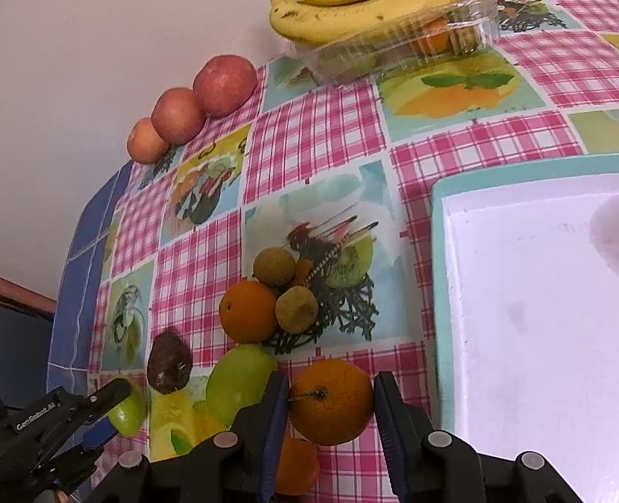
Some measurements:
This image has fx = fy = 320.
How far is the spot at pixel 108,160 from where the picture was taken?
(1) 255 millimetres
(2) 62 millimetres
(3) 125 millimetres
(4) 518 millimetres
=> 4
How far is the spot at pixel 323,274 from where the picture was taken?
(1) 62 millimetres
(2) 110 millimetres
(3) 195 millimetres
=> 3
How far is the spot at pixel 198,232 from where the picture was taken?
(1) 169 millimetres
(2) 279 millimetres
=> 2
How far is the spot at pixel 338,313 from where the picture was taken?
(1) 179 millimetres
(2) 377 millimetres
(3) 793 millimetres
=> 1
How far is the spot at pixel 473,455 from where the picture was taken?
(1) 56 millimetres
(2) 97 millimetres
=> 1
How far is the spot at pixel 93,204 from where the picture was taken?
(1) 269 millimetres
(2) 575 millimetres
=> 2
